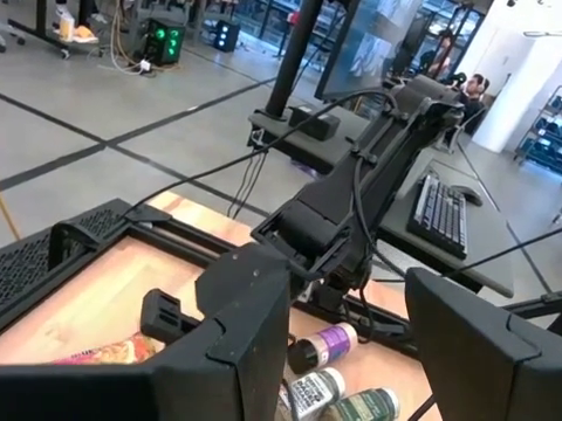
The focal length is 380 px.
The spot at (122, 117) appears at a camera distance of 3.01 metres.
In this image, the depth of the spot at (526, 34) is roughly 4.44 metres.
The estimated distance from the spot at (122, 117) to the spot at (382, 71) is 2.36 metres.
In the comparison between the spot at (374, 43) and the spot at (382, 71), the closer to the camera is the spot at (374, 43).
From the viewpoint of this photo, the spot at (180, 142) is 3.01 metres away.
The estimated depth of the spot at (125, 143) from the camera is 2.70 metres.
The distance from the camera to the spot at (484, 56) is 4.77 metres.
